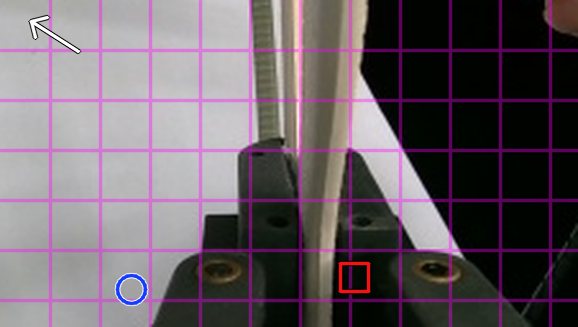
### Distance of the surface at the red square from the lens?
Approximately 3.4 in.

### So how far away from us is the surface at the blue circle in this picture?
Around 7.3 in.

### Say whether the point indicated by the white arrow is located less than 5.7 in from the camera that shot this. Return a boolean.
false

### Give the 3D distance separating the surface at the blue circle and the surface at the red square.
Best guess: 4.8 in.

